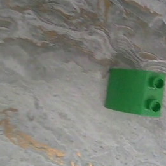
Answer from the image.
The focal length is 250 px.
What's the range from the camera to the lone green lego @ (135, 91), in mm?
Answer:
176
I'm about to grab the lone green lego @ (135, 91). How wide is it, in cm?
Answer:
4.2
